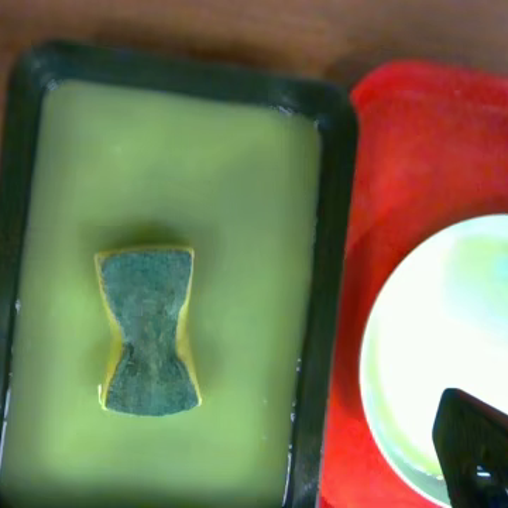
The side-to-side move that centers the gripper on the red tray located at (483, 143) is 7.1 inches right.
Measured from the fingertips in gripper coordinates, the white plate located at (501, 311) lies 7.5 inches right, 3.7 inches down and 7.3 inches forward.
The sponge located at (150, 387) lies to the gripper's left.
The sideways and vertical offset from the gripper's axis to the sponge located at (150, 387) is 1.3 inches left and 4.1 inches down.
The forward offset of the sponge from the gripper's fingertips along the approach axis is 4.8 inches.
